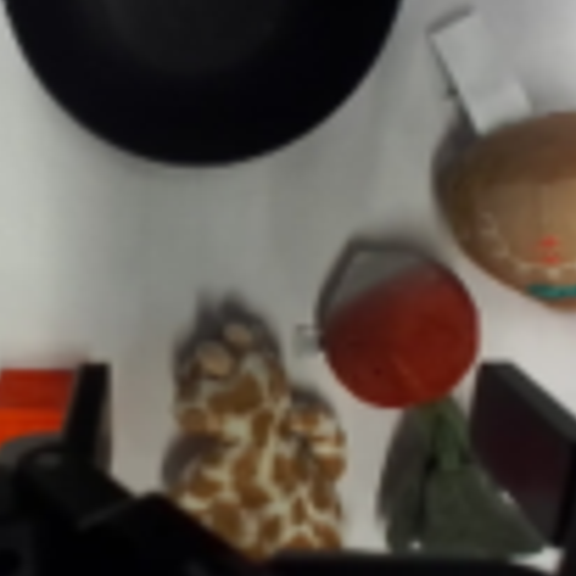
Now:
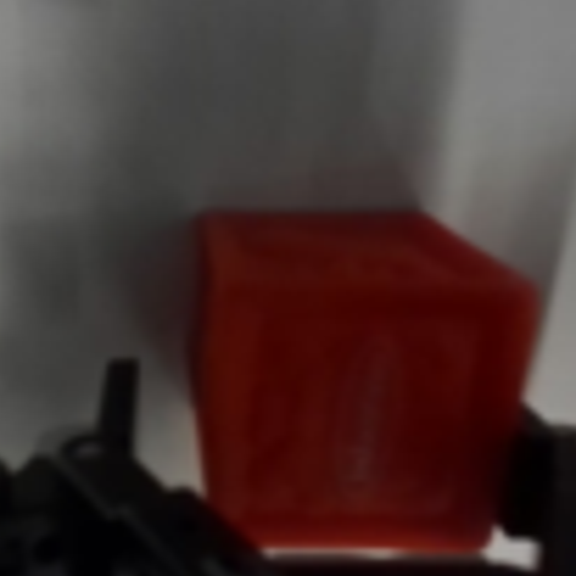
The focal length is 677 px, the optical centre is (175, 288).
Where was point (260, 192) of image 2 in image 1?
[17, 361]
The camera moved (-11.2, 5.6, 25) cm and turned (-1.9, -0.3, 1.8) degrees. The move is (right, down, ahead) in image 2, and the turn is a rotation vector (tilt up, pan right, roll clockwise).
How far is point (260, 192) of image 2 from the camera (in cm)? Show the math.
In image 1: (17, 361)
Lens distortion: small
Without the rotation = (17, 361) rotated by (1.9, 0.3, -1.8) degrees = (23, 343)
Parallax in x = 23 − 260 = -237 px
Pixels from centre = 23 − 175 = -152 px
Depth = (focal length × move right − pixels from centre × move ahead) / parallax = (677 × (-11.2) − (-152) × 25) / (-237) = (-7582.4 − (-3800)) / (-237) = -3782.4 / (-237) = 16.0 cm
